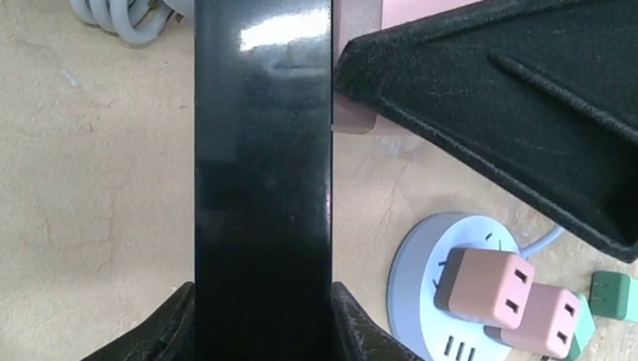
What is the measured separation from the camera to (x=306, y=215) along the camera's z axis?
11.4 centimetres

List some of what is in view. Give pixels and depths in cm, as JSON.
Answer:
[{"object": "plug", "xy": [379, 12], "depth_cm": 12.5}, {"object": "black power strip", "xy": [263, 130], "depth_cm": 11.3}]

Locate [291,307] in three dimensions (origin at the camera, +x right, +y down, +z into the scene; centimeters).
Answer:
(-0.6, 2.9, 11.3)

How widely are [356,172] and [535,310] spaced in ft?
0.44

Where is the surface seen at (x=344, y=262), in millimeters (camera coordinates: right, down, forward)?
(15, 50, 312)

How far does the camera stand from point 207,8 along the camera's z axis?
11.2cm

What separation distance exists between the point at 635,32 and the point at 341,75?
0.06 metres

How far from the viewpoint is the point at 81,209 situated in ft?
0.74

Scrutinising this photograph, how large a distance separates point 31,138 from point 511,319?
0.26m

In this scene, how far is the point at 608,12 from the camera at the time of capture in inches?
4.22

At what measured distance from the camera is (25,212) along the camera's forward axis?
213mm

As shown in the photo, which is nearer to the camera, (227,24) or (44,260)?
(227,24)

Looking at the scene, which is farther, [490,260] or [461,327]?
[461,327]

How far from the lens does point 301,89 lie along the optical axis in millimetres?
113

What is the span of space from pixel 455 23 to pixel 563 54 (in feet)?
0.08

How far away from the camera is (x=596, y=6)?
0.352ft

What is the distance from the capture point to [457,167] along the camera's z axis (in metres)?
0.38

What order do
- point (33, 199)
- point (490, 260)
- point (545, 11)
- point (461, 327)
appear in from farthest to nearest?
1. point (461, 327)
2. point (490, 260)
3. point (33, 199)
4. point (545, 11)
